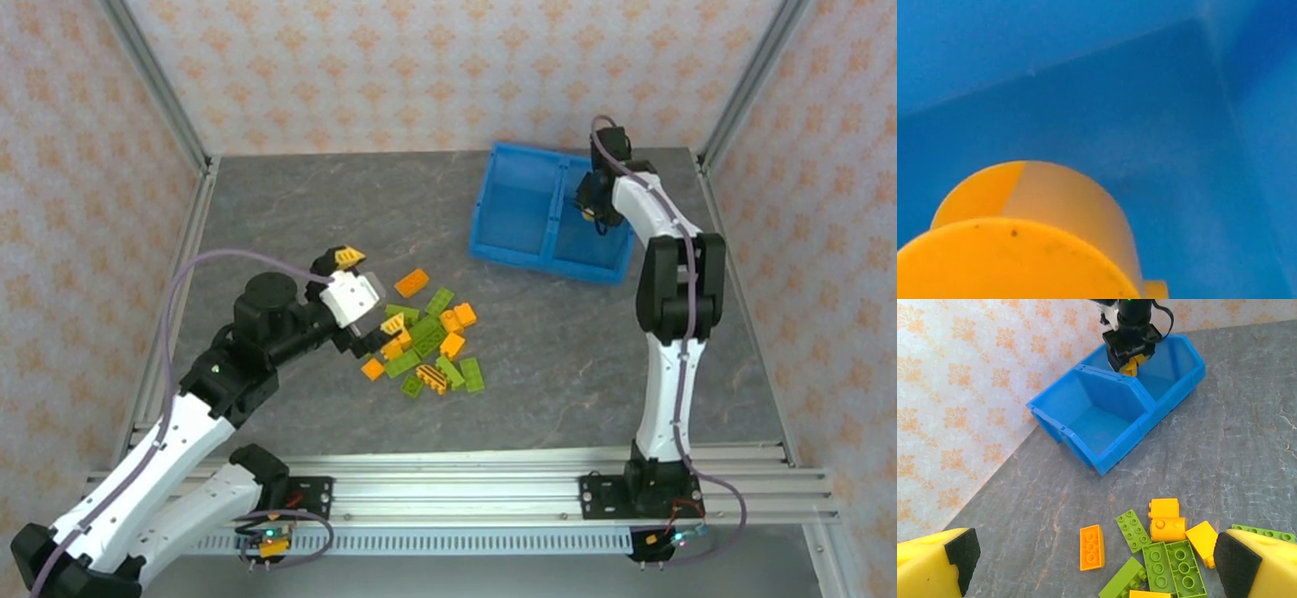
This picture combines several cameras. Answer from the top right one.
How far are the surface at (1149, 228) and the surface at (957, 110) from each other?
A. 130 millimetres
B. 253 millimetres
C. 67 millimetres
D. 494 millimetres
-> C
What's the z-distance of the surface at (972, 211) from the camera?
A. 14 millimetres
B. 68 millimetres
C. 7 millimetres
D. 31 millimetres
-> B
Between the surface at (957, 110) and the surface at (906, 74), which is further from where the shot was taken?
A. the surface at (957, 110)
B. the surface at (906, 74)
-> A
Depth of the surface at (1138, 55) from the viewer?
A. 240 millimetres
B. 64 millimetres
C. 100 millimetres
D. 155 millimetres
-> D
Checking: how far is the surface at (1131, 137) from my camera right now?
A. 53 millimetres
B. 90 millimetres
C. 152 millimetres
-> C
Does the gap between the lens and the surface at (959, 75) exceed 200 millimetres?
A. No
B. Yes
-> A
